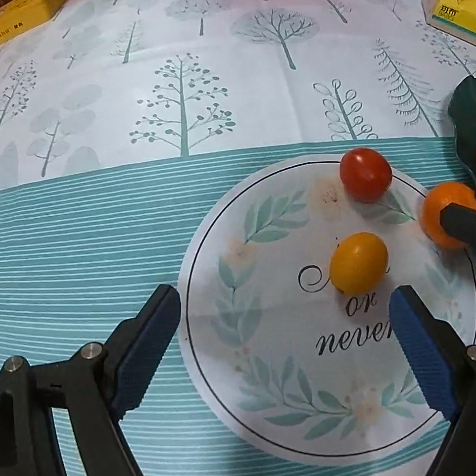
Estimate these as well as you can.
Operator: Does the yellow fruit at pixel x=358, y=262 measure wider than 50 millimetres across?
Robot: Nope
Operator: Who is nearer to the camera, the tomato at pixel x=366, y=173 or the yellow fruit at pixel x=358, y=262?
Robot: The yellow fruit
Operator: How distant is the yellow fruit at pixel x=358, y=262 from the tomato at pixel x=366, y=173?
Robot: 5.8 centimetres
